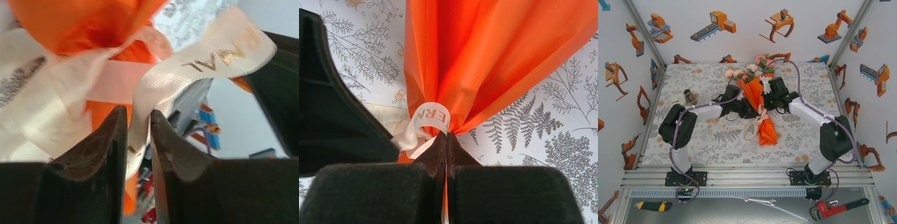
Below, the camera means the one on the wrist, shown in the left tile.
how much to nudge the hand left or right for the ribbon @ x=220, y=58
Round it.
It comes to 4 cm to the right.
